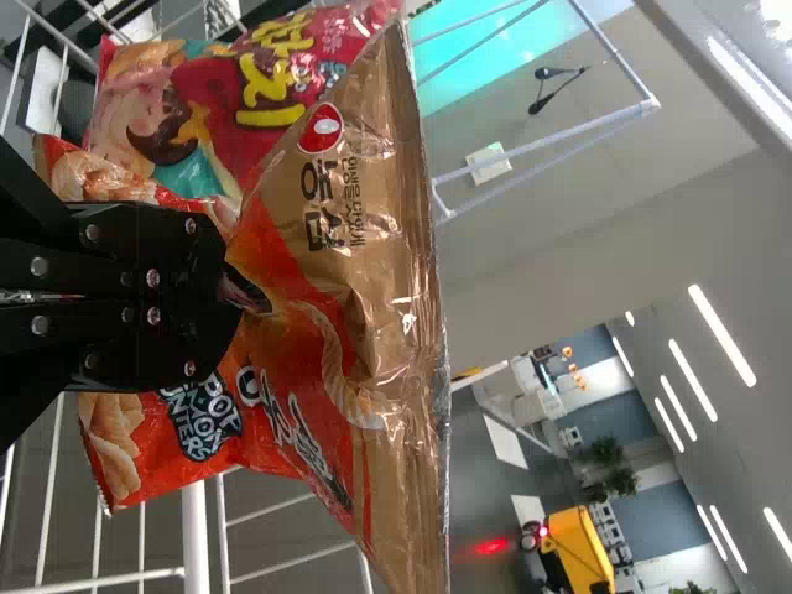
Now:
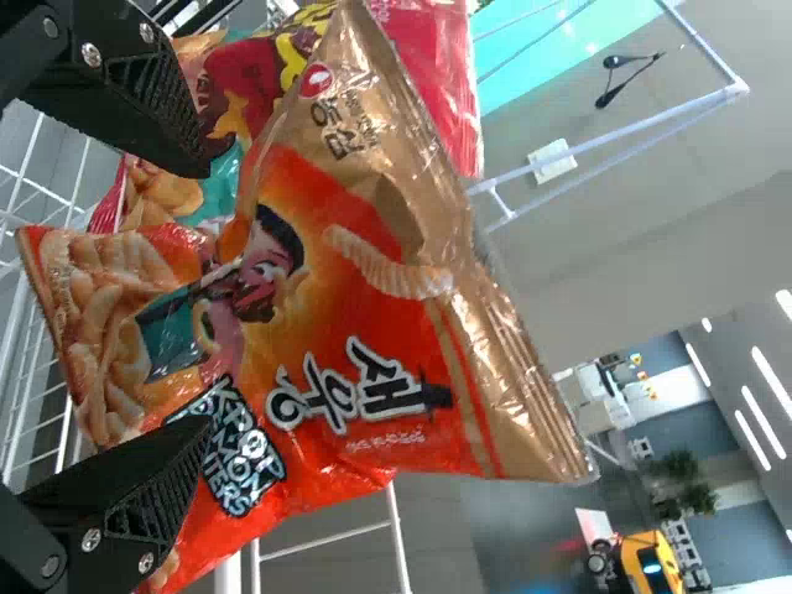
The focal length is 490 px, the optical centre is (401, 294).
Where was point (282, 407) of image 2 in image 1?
[248, 385]
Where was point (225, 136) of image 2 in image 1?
[187, 142]
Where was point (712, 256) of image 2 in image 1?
[630, 255]
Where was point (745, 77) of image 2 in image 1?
[657, 94]
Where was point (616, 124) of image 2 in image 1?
[547, 130]
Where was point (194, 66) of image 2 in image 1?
[160, 76]
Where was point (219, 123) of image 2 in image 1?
[182, 129]
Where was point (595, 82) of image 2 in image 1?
[528, 90]
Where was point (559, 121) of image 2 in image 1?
[497, 125]
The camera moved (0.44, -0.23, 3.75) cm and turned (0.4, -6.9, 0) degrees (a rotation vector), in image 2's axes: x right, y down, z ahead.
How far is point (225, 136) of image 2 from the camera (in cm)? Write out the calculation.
Same point in image 1: (187, 142)
Lens distortion: small
Corrected for the turn = (187, 142) rotated by (-0.4, 6.9, 0) degrees = (254, 152)
Shift in x = 254 − 225 = 29 px
Pixels from centre = 254 − 401 = -147 px
Depth = (focal length × move right − pixels from centre × move ahead) / shift = (490 × 0.44 − (-147) × 3.75) / 29 = (215.6 − (-551.25)) / 29 = 766.85 / 29 = 26.4 cm
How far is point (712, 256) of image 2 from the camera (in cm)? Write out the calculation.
Same point in image 1: (630, 255)
Lens distortion: small
Corrected for the turn = (630, 255) rotated by (-0.4, 6.9, 0) degrees = (706, 256)
Shift in x = 706 − 712 = -6 px, too small to triangulate
Depth ≈ 130.1 cm
